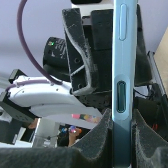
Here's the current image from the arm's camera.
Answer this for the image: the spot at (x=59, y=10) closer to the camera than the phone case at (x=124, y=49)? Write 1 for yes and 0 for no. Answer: 0
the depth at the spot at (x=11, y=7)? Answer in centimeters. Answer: 65.4 centimeters.
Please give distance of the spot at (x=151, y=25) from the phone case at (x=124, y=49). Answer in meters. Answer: 0.581 meters.
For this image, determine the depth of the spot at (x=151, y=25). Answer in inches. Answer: 24.2 inches.
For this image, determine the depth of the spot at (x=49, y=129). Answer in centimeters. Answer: 128.1 centimeters.
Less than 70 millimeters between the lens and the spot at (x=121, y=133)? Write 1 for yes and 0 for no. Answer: 0
